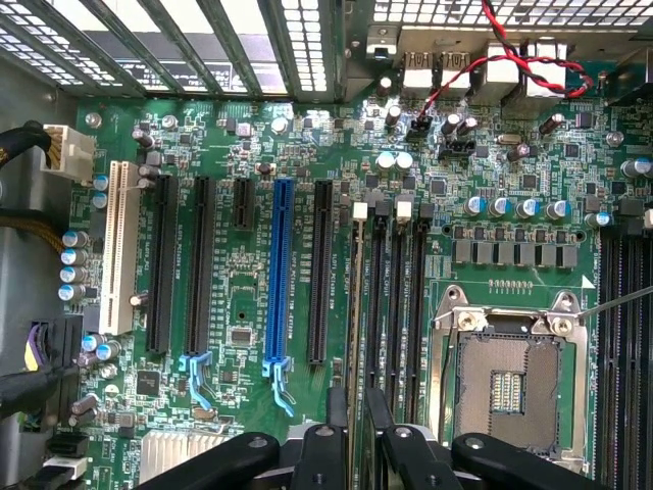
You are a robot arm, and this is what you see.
The depth of the ram at [357, 306] is 201 millimeters.
The depth of the CPU socket at [507, 384] is 198 millimeters.
The depth of the spot at pixel [74, 75] is 190 millimeters.
The depth of the spot at pixel [100, 374] is 208 millimeters.
The depth of the spot at pixel [601, 327] is 198 millimeters.
The depth of the spot at pixel [166, 450] is 199 millimeters.
From where the picture was taken, the spot at pixel [568, 371] is about 198 millimeters away.
The direct distance between the ram at [357, 306] and the CPU socket at [507, 384] works out to 84 millimeters.
